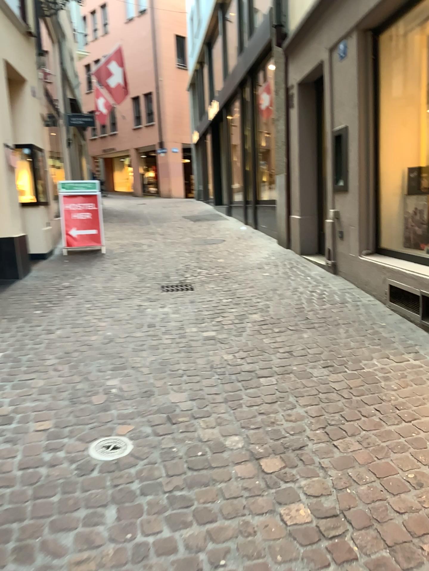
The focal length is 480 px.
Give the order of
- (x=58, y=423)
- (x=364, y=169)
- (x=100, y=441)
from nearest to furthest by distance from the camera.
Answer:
1. (x=100, y=441)
2. (x=58, y=423)
3. (x=364, y=169)

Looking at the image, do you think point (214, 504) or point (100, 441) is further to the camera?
point (100, 441)

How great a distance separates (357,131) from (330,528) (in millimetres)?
3780

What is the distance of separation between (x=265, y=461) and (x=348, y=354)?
134 centimetres

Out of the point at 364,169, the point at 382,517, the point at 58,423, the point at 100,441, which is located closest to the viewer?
the point at 382,517

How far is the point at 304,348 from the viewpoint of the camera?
3.45 metres

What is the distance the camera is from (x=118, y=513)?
72.3 inches

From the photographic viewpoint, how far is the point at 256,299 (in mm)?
4719

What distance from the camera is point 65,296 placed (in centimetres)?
495

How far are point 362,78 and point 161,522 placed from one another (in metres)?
4.20

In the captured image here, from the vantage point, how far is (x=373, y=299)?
458 cm

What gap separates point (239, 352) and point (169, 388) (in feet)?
2.31

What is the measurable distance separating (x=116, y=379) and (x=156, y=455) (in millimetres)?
913

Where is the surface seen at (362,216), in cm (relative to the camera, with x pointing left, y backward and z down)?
(-146, -471, -62)

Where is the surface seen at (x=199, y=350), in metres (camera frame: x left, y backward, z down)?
(0.11, -3.51, 0.52)

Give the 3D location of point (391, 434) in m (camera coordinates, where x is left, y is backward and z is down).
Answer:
(-0.85, -2.29, 0.75)

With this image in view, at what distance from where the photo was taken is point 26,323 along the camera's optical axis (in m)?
4.18

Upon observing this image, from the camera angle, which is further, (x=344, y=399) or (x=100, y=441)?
(x=344, y=399)

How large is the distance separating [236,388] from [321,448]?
0.77 m

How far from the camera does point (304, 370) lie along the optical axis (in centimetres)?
308

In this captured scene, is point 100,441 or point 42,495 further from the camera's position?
point 100,441

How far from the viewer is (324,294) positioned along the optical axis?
4.80 metres

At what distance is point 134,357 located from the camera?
3406 mm
